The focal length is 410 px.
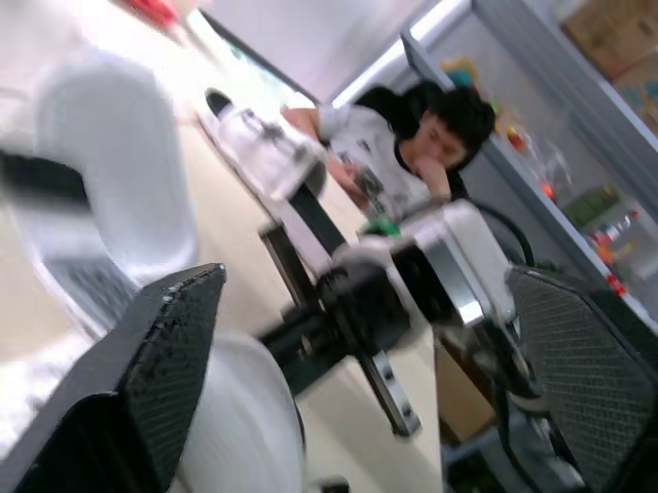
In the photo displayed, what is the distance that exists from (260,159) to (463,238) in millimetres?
276

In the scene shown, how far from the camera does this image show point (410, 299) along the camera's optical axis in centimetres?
18.5

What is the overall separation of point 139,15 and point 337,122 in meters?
0.71

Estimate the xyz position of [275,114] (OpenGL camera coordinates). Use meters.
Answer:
(-0.056, 0.133, -0.411)

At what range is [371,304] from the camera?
18.6 centimetres

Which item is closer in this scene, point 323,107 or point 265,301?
point 265,301

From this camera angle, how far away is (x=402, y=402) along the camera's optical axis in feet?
0.60

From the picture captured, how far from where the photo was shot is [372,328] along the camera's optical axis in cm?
18.3

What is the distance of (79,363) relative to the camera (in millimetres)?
62

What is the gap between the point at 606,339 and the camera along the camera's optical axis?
2.65 inches

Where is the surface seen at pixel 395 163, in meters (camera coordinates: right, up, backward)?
(0.179, 0.223, -1.112)

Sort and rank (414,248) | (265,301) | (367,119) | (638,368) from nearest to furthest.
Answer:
1. (638,368)
2. (414,248)
3. (265,301)
4. (367,119)

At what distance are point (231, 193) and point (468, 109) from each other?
829 mm

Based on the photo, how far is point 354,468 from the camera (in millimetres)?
249

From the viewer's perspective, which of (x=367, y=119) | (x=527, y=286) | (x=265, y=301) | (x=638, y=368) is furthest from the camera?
(x=367, y=119)

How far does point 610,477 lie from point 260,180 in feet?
1.21

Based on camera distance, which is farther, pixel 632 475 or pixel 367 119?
pixel 367 119

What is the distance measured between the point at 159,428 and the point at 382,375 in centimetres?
13.1

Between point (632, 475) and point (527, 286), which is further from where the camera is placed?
point (527, 286)

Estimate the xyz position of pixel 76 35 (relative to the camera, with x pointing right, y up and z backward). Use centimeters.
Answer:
(-21.6, 17.9, -34.1)

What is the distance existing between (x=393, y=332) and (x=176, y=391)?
5.13 inches

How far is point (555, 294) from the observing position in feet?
0.27

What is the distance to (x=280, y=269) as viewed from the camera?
0.694 feet
